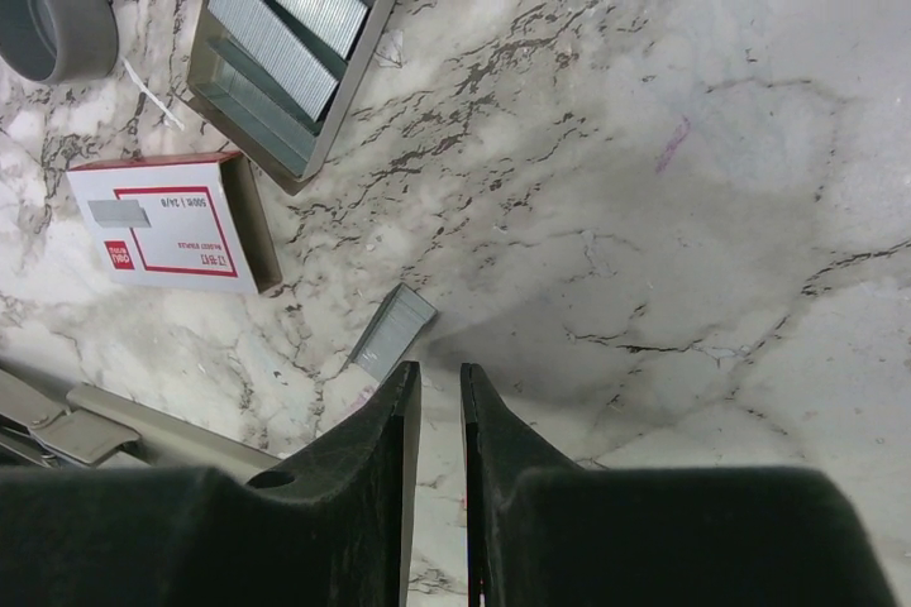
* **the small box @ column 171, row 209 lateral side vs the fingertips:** left
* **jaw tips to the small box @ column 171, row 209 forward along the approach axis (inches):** 1.6
